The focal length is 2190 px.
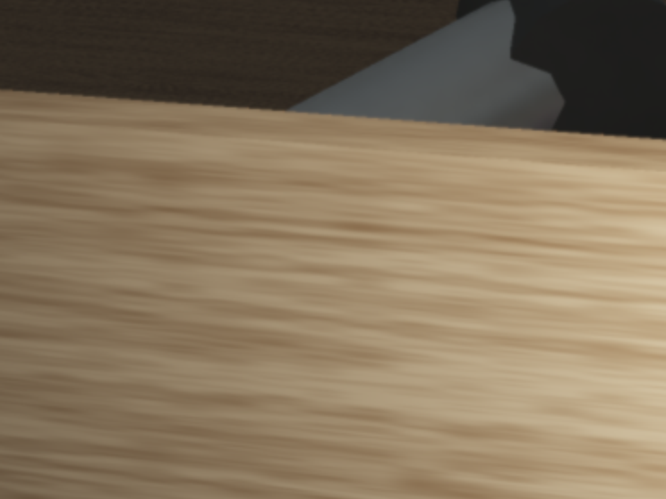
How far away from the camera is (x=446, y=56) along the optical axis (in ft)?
3.70

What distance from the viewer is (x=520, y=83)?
113.2 centimetres

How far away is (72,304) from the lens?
674 millimetres

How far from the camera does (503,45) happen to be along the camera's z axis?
1137mm

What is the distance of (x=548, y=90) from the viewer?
1.14 m

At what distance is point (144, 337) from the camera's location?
67.2cm

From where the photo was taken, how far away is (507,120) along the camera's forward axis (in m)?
1.13

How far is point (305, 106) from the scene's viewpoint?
1105mm
